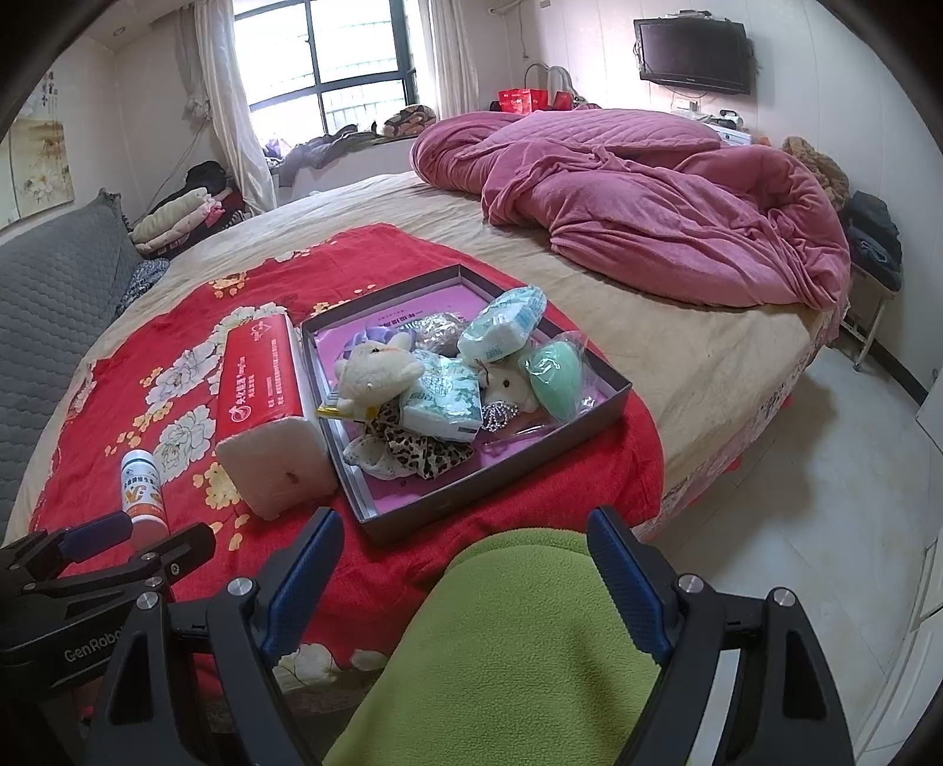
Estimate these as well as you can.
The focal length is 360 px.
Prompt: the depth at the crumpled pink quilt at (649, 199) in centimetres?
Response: Roughly 41.4 cm from the viewpoint.

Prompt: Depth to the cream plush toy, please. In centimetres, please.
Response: I'd say 22.4 cm.

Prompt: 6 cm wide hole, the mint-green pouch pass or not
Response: yes

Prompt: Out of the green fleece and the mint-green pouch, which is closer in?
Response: The green fleece, I think.

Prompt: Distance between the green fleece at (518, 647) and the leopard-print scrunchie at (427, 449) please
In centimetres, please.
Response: About 14.2 cm, straight-line.

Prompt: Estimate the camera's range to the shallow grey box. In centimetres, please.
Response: Somewhere near 23.4 cm.

